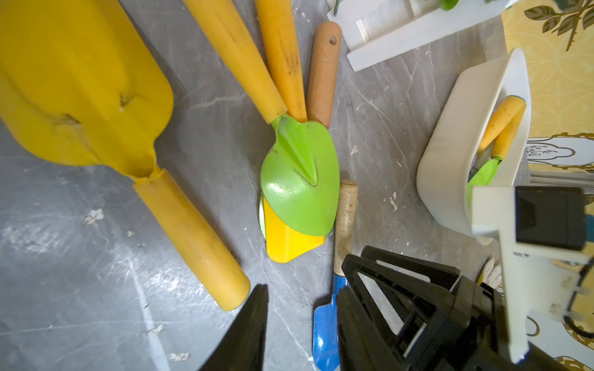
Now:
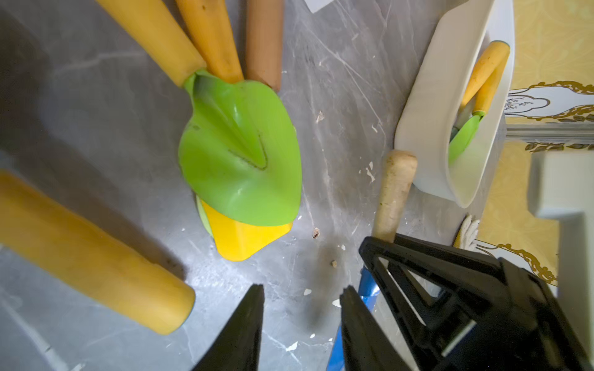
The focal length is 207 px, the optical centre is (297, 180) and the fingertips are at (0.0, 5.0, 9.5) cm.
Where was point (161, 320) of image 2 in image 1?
[226, 297]
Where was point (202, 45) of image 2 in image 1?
[285, 97]
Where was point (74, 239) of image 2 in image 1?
[193, 221]
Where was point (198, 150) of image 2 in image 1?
[273, 167]
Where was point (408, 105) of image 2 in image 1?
[429, 145]
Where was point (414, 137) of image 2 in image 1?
[434, 174]
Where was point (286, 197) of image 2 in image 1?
[326, 212]
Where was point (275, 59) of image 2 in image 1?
[329, 106]
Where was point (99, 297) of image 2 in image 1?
[196, 268]
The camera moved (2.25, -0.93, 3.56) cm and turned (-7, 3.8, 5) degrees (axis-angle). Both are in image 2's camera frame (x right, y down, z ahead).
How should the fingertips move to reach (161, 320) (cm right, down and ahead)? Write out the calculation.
Match in image 1: (226, 297)
Lens distortion: small
Without the rotation = (226, 297) rotated by (7, -3.8, -5) degrees = (224, 274)
Parallax in x = 224 - 161 = 63 px
Pixels from centre = 224 - 297 = -73 px
Depth = (focal length * move right - pixels from centre * move ahead) / parallax = (207 * 2.25 - (-73) * 3.56) / 63 = (465.75 - (-259.88)) / 63 = 725.63 / 63 = 11.5 cm
Right of the camera ≈ -7.6 cm
Down from the camera ≈ 7.3 cm
Offset = (right, down, depth) - fingertips = (-7.6, 7.3, 11.5) - (0.0, 5.0, 9.5) = (-7.6, 2.3, 2.0) cm
Would the fingertips close on that exact spot? no
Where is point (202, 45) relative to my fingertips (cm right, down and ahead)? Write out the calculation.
Match in image 1: (285, 97)
Lens distortion: small
Without the rotation = (285, 97) rotated by (7, -3.8, -5) degrees = (261, 67)
Parallax in x = 261 - 202 = 59 px
Pixels from centre = 261 - 297 = -36 px
Depth = (focal length * move right - pixels from centre * move ahead) / parallax = (207 * 2.25 - (-36) * 3.56) / 59 = (465.75 - (-128.16)) / 59 = 593.91 / 59 = 10.1 cm
Right of the camera ≈ -4.7 cm
Down from the camera ≈ -6.1 cm
Offset = (right, down, depth) - fingertips = (-4.7, -6.1, 10.1) - (0.0, 5.0, 9.5) = (-4.7, -11.1, 0.6) cm
Would the fingertips close on that exact spot? no
